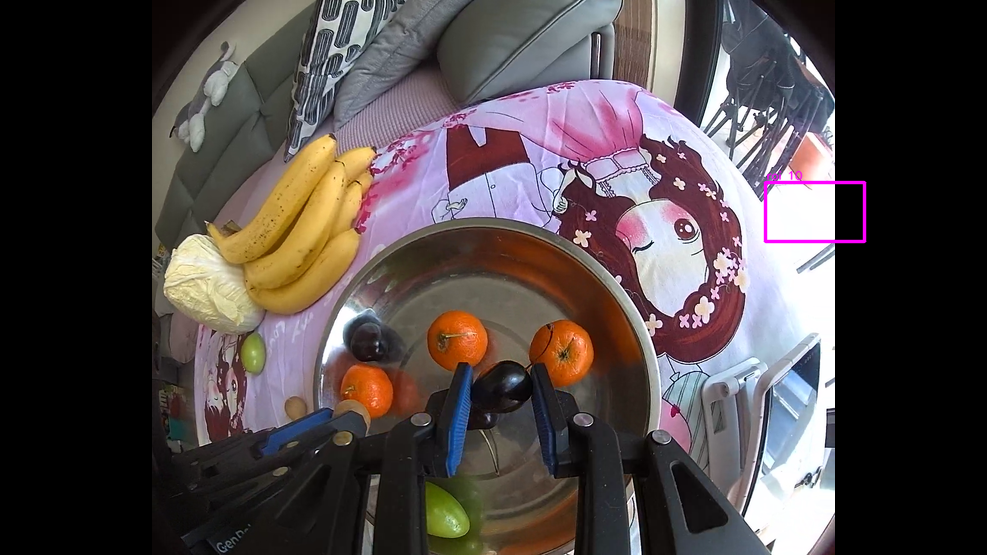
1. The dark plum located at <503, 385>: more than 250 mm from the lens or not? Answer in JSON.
{"answer": false}
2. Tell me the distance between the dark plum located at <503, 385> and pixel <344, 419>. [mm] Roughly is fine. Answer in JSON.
{"answer_mm": 87}
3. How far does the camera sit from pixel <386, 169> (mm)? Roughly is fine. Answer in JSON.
{"answer_mm": 272}
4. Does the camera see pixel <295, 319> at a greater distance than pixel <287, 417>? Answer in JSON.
{"answer": true}
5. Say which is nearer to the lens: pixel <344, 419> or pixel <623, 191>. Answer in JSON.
{"answer": "pixel <344, 419>"}
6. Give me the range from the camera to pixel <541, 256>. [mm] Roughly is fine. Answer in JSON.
{"answer_mm": 161}
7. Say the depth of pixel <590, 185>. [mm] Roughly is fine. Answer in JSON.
{"answer_mm": 191}
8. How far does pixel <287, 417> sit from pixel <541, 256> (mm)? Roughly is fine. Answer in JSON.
{"answer_mm": 298}
